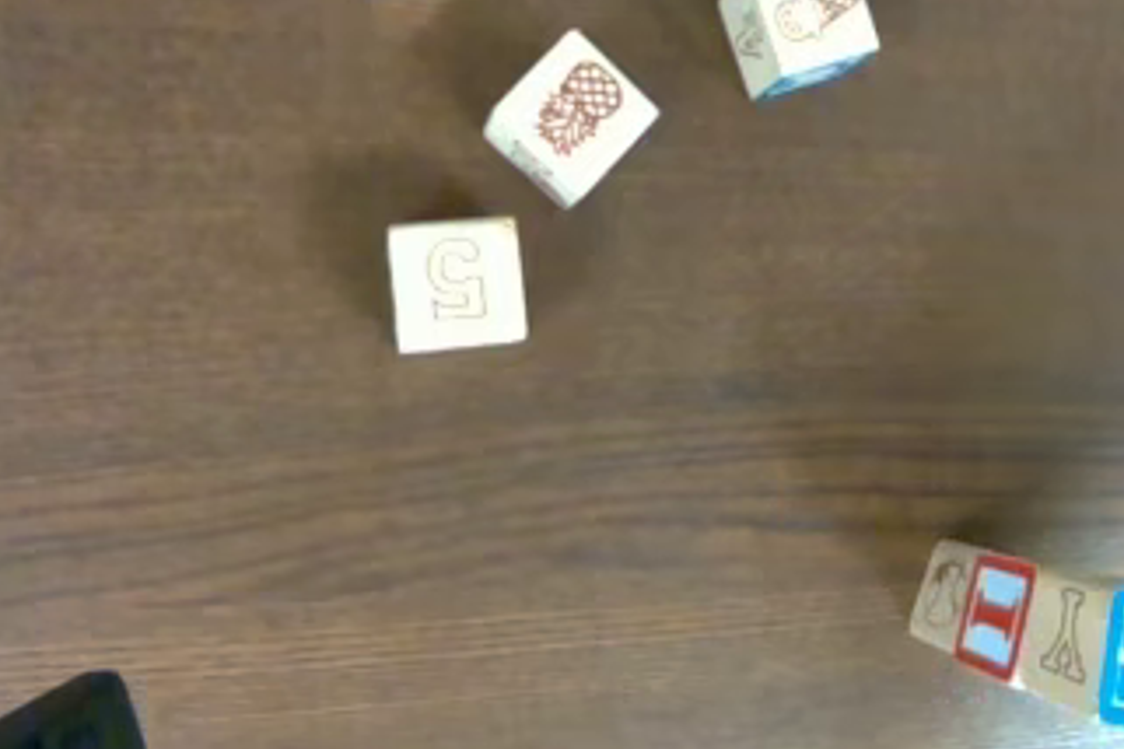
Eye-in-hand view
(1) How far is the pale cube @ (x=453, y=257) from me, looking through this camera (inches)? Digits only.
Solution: 10.8
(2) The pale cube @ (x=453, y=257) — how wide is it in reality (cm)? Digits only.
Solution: 3.0
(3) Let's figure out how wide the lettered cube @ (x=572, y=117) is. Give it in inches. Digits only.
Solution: 1.3
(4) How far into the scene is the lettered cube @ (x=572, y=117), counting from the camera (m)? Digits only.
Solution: 0.285
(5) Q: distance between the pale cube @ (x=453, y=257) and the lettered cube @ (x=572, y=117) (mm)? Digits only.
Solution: 46
